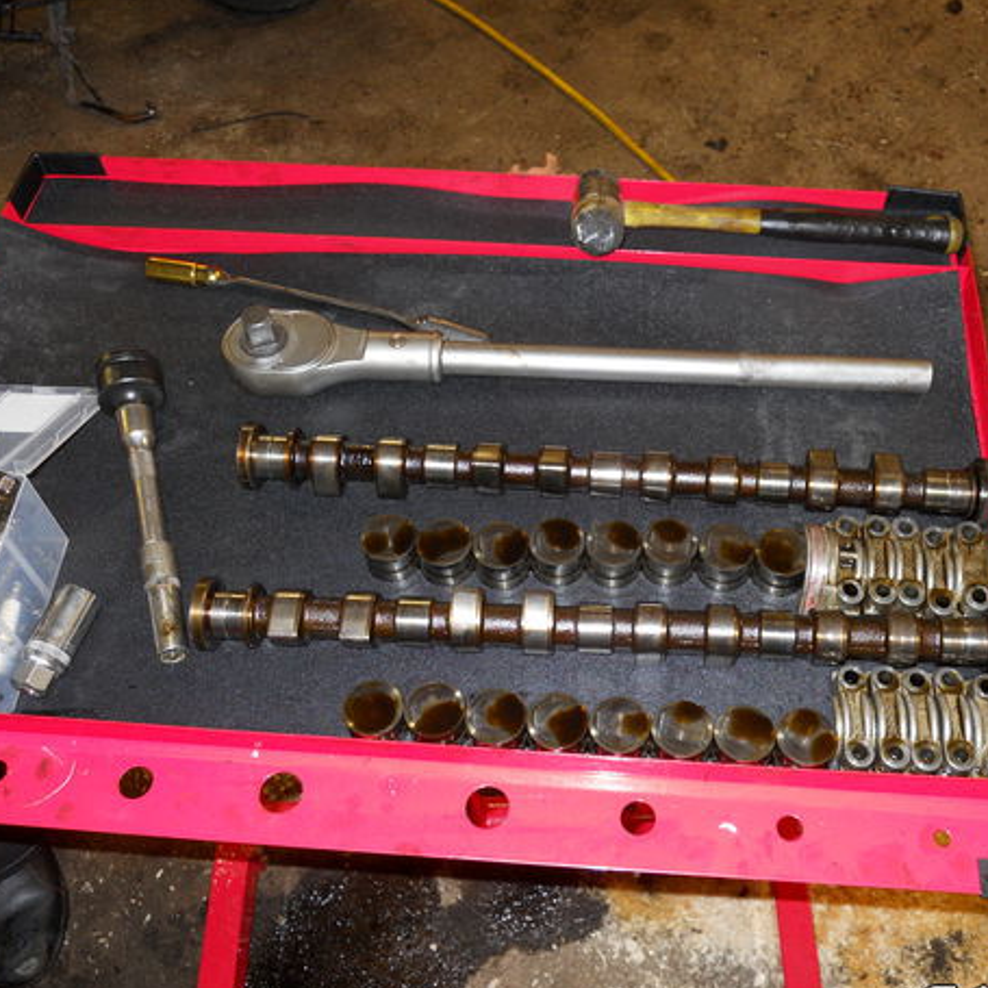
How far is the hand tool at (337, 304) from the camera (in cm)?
71.0
